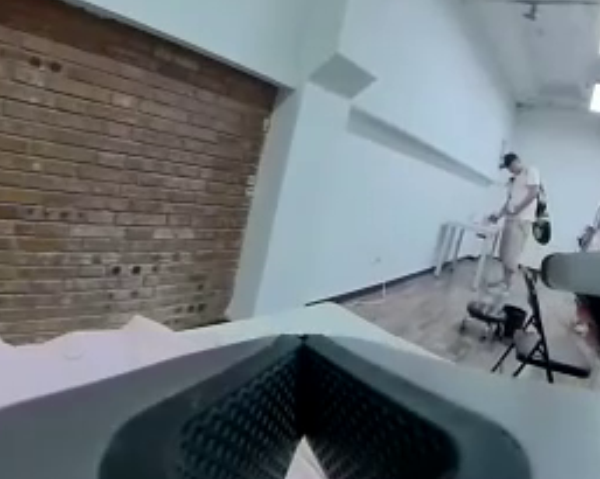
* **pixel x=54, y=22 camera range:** 903 mm
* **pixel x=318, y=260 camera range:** 2501 mm
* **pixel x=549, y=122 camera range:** 5099 mm
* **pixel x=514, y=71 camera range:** 4399 mm
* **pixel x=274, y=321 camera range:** 689 mm
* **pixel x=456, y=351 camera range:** 2432 mm
